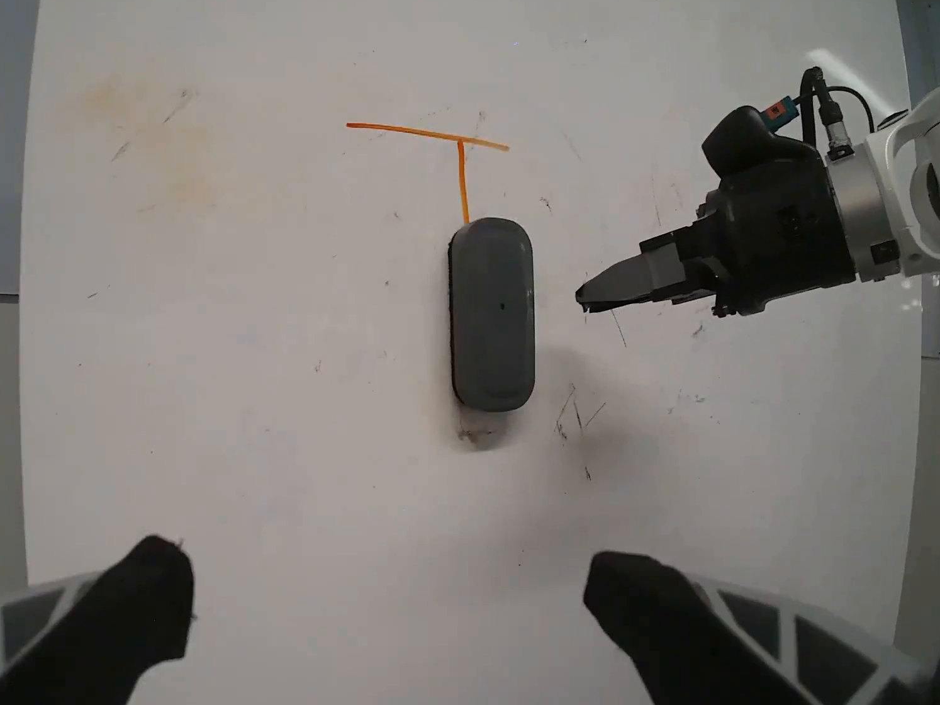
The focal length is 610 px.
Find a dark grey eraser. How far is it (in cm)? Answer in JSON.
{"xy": [489, 250], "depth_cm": 38.5}
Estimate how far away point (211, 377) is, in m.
0.324
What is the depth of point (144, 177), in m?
0.300
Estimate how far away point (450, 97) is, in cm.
39.3
